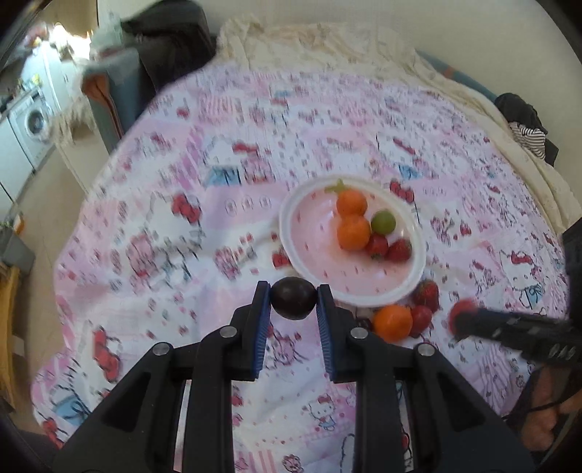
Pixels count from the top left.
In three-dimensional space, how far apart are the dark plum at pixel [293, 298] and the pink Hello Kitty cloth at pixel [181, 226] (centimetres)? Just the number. 19.5
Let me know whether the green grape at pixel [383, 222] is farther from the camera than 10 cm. yep
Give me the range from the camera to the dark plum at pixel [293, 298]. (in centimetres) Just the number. 10.8
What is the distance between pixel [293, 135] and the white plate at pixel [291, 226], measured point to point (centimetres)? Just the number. 21.4
